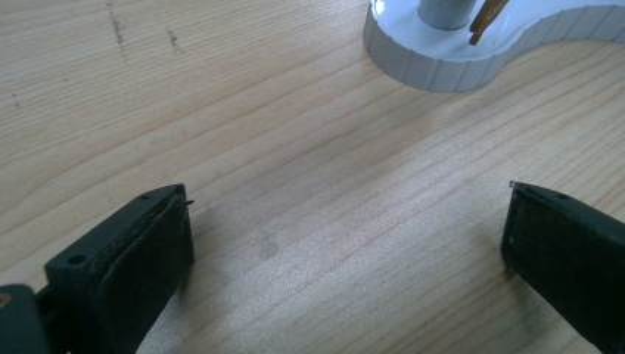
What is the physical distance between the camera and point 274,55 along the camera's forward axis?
13.2cm

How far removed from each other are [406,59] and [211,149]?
0.077 meters

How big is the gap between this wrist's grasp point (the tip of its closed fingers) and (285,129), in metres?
0.032

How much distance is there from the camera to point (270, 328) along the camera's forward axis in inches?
3.40

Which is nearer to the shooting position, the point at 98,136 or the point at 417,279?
the point at 417,279

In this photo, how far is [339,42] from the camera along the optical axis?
5.33 inches

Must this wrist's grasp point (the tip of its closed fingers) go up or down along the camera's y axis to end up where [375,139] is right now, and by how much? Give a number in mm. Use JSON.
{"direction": "up", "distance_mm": 21}

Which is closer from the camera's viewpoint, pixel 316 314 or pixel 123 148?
pixel 316 314

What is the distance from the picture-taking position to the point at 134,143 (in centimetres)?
11.3

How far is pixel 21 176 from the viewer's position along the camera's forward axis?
4.24 inches

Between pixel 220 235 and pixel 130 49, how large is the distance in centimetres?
9.4

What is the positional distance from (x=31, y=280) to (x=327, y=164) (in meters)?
0.095

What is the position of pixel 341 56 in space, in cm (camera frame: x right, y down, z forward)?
(1.2, -5.0, 13.1)

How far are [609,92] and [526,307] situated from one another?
9.3 cm

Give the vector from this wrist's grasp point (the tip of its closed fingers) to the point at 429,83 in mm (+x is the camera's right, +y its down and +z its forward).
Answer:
(34, -43, 6)

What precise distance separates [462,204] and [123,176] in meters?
0.112

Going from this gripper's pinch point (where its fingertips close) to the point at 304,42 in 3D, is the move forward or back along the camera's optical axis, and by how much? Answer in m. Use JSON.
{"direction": "forward", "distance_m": 0.022}

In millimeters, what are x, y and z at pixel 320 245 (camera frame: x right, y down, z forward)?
(2, 20, 96)

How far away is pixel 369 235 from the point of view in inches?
3.83

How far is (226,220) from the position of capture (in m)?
0.100

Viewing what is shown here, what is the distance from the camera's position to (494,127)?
0.114 metres

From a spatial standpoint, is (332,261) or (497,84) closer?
(332,261)

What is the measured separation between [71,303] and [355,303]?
0.065 meters

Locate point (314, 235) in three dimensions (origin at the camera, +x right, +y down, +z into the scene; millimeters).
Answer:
(1, 18, 98)

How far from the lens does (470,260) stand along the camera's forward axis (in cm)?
9.3
